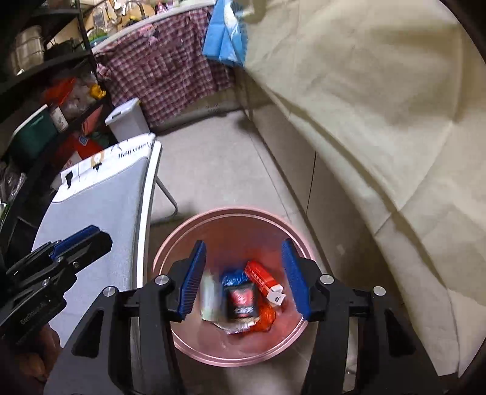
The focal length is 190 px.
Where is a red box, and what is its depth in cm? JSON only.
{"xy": [263, 275], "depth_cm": 39.0}
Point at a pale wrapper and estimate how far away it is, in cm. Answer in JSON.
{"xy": [209, 295], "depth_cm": 38.7}
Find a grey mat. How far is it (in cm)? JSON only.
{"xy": [100, 213], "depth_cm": 31.3}
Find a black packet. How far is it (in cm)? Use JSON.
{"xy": [241, 301], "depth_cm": 37.1}
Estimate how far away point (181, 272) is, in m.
0.085
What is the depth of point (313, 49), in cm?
13.2
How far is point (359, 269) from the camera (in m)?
0.247
